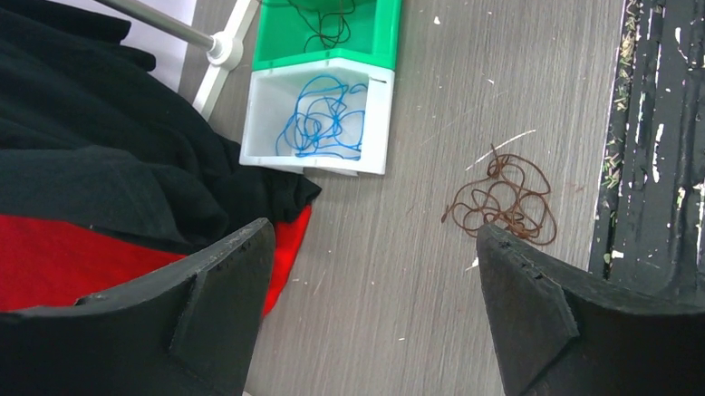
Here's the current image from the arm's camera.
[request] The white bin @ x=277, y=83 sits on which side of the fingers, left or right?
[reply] The answer is left.
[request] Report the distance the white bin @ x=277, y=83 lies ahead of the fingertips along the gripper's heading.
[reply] Close to 33.2 centimetres.
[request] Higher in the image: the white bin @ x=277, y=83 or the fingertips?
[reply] The white bin @ x=277, y=83 is higher in the image.
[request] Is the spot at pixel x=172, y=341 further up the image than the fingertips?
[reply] No.
